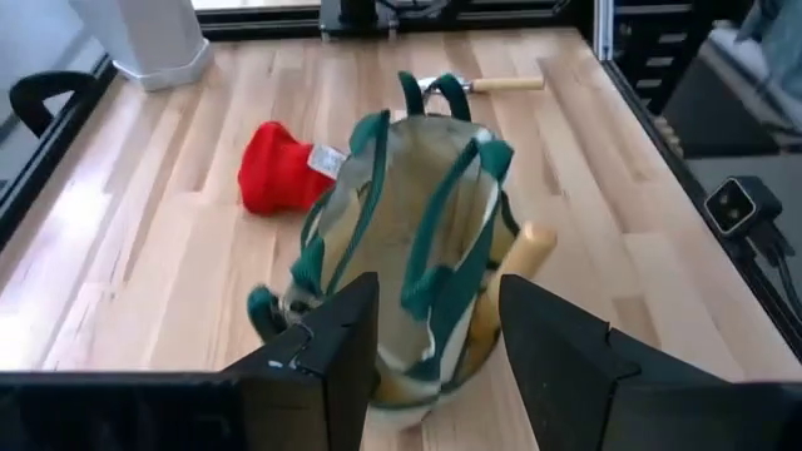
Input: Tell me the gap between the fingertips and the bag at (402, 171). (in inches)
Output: 7.9 in.
